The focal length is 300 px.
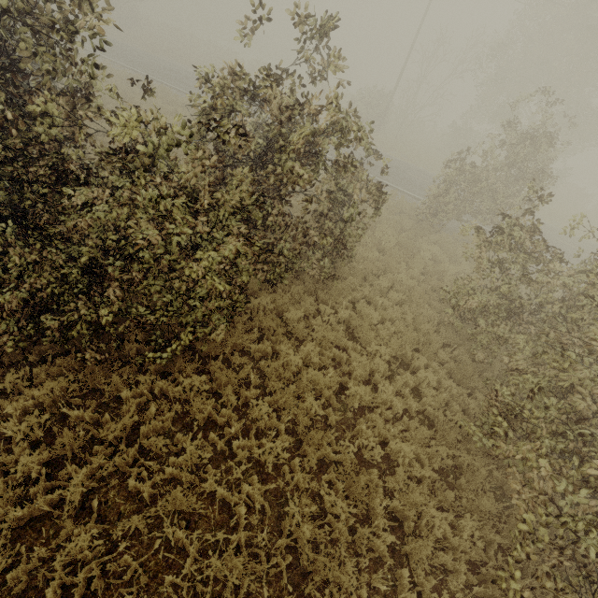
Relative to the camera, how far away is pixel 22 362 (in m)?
5.45

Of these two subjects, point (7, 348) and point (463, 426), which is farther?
point (463, 426)

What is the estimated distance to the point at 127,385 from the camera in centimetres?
557

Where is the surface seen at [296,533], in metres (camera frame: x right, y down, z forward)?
(-0.03, 3.39, 4.33)

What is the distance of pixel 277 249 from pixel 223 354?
2.66 meters

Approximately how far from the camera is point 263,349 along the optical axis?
22.6ft

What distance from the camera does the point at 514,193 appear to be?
13969mm

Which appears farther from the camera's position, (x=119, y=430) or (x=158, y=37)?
(x=158, y=37)

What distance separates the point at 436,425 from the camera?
6.30 metres

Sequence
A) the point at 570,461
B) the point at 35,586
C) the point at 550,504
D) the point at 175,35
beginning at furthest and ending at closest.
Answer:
the point at 175,35 > the point at 550,504 > the point at 570,461 > the point at 35,586

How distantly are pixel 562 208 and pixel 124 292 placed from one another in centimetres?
3247

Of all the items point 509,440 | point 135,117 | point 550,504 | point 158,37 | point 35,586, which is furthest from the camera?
point 158,37

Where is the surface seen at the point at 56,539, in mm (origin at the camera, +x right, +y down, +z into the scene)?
(-3060, 3036, 3773)

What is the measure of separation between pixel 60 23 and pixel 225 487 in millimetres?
7315

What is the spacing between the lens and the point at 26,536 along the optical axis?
154 inches

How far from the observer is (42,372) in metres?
5.09

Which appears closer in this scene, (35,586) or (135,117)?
(135,117)

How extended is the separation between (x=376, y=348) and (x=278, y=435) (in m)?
3.17

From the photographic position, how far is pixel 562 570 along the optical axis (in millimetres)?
5234

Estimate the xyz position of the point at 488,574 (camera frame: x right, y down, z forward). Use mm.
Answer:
(2989, 4346, 4723)

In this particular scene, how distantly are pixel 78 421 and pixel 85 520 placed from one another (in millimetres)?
1625

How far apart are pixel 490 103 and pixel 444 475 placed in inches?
1146
